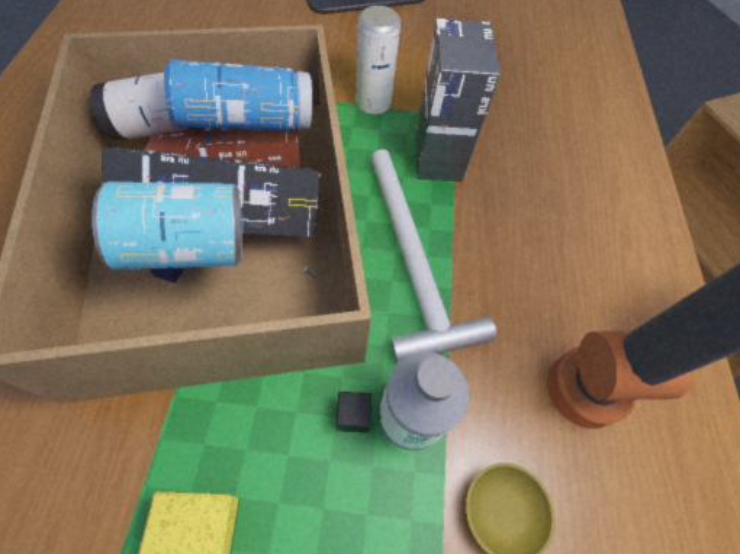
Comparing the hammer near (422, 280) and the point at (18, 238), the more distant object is the hammer near (422, 280).
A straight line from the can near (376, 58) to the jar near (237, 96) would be 203mm long.
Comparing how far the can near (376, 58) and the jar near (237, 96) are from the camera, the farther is the can.
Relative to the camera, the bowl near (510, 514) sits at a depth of 409mm.
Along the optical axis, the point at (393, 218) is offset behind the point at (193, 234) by 175mm.
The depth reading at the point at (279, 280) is 508mm.
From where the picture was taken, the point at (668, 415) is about 464mm away.
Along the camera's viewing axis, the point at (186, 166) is 419mm out.
